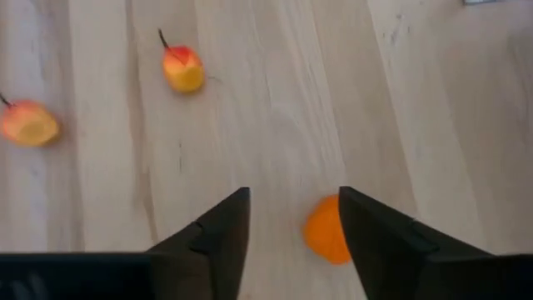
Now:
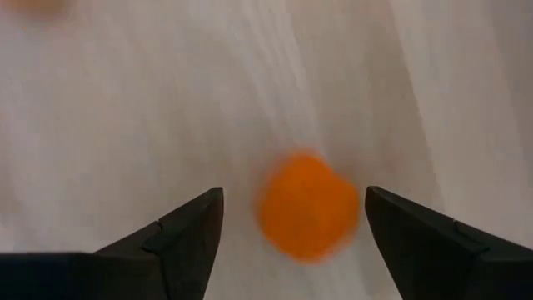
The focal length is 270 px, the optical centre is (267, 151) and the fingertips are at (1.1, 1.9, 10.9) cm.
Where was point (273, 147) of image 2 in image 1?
[315, 190]
